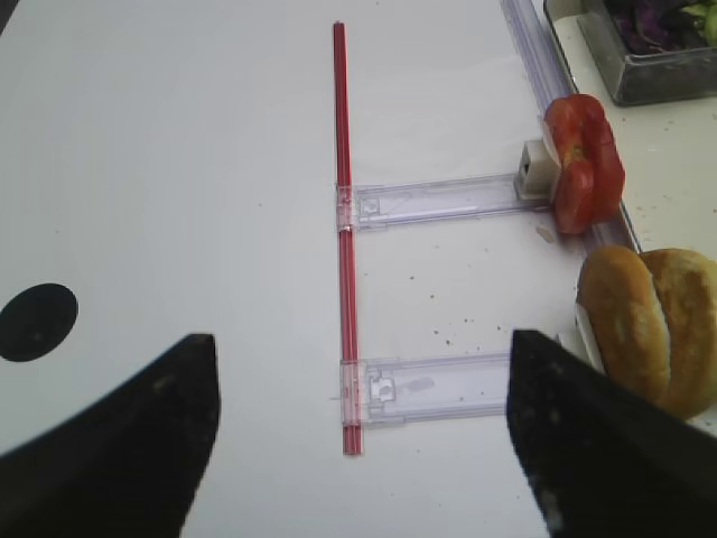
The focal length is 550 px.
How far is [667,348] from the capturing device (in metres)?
0.246

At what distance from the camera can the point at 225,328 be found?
36.8cm

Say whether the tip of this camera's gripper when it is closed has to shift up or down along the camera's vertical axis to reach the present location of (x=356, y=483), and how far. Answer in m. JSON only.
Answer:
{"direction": "down", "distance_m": 0.106}

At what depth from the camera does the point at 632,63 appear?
0.398m

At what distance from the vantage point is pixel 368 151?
0.440 meters

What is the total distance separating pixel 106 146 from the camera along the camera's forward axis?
1.567 feet

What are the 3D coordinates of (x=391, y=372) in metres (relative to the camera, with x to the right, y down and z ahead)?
(0.020, 0.080, 0.339)

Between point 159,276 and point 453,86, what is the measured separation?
0.283 metres

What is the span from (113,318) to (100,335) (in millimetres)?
14

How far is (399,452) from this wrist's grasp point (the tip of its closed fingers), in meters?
0.214

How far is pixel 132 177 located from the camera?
1.490 feet

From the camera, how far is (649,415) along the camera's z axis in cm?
8.1

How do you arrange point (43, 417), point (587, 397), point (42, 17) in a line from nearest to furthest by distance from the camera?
point (587, 397)
point (43, 417)
point (42, 17)

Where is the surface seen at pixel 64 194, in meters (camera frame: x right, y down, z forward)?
(-0.241, -0.040, 0.452)

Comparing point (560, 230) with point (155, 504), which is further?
point (560, 230)

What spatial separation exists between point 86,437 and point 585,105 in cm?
35.0

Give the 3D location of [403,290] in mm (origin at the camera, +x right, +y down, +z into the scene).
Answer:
(30, 32, 369)

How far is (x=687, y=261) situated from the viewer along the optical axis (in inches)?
10.76

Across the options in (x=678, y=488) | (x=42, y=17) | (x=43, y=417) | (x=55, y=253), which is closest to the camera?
(x=678, y=488)

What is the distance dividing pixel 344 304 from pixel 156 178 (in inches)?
7.87

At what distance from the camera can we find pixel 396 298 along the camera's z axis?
1.202ft

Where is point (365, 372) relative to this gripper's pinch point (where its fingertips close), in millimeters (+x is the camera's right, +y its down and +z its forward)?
(3, 53, 220)

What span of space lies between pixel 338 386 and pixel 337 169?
0.573 ft

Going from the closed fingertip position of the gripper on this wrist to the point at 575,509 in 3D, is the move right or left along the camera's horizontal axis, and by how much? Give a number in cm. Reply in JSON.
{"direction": "right", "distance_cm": 3.4}

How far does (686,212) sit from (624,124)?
0.087m

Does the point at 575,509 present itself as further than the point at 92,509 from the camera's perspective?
Yes

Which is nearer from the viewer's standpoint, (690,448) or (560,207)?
(690,448)
